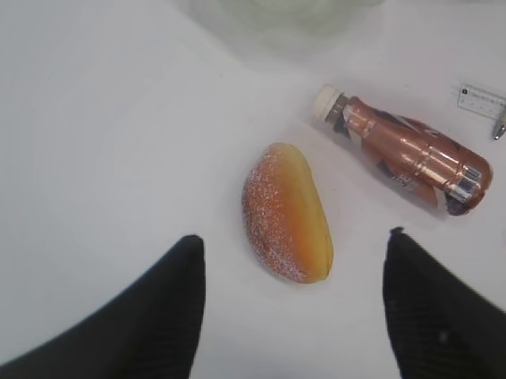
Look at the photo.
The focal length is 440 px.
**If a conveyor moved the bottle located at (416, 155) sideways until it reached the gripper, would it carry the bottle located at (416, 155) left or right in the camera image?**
left

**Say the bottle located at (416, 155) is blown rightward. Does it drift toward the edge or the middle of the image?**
the edge

